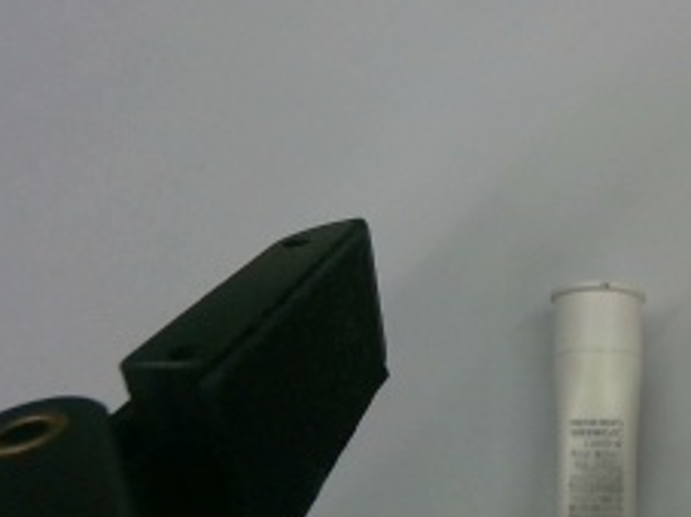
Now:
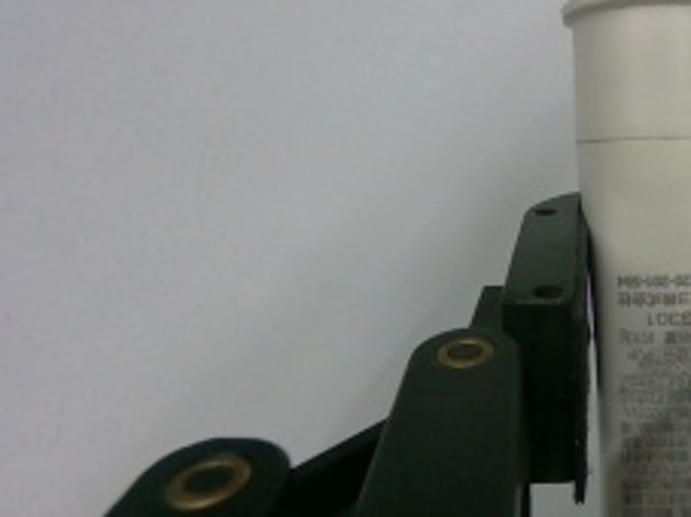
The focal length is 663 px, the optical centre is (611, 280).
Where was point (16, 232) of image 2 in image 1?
[55, 292]
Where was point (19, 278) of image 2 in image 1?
[52, 330]
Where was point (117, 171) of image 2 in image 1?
[148, 244]
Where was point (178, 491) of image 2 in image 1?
on the gripper
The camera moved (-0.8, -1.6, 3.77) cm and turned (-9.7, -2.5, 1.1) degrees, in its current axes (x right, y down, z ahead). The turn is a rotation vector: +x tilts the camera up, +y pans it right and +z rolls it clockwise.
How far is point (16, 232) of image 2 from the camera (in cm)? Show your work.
In image 1: (55, 292)
Lens distortion: too large to triangulate
Depth ≈ 17.7 cm
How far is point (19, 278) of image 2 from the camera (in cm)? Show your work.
In image 1: (52, 330)
Lens distortion: too large to triangulate
Depth ≈ 17.5 cm
